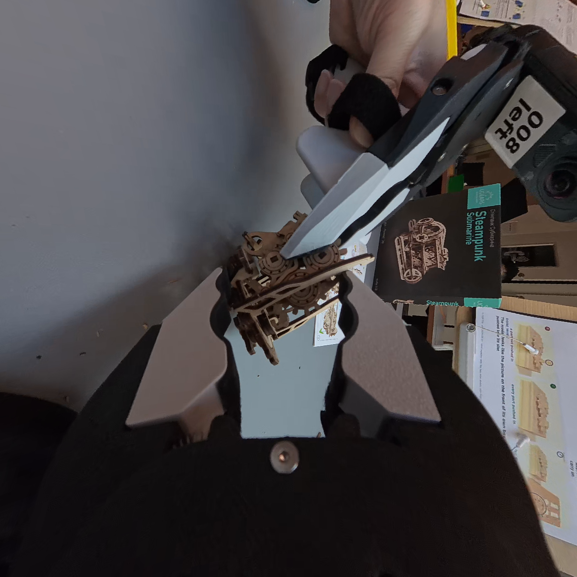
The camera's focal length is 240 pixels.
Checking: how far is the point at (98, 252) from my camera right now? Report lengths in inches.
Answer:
4.4in
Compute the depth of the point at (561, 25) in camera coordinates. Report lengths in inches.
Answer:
31.7in
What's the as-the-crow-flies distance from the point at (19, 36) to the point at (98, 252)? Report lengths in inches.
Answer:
3.2in
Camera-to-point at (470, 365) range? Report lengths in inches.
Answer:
14.4in
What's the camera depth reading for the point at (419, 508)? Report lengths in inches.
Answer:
1.7in
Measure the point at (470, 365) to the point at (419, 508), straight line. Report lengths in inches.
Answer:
16.4in
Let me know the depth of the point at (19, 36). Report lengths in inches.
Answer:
3.6in
